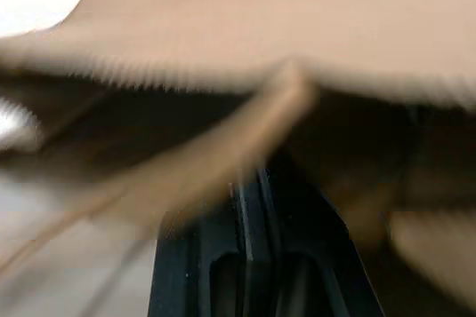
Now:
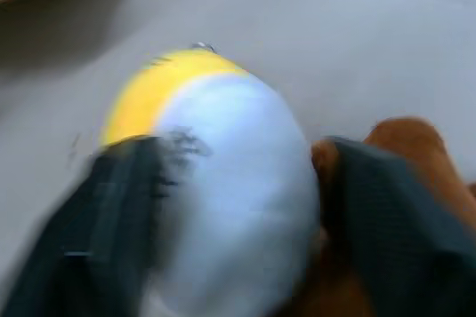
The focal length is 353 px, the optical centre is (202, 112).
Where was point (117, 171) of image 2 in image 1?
on the gripper
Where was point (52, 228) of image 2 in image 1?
on the gripper
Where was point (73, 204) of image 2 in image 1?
on the gripper
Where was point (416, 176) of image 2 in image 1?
on the gripper
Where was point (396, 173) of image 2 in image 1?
on the gripper
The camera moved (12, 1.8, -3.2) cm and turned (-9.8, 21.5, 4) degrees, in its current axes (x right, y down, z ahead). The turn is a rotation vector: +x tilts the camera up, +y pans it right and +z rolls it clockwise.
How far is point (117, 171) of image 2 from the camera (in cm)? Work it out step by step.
Same point in image 1: it moves with the camera, so can't triangulate
Depth by eye ≈ 7.3 cm
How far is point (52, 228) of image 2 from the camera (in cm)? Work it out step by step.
Same point in image 1: it moves with the camera, so can't triangulate
Depth by eye ≈ 6.2 cm
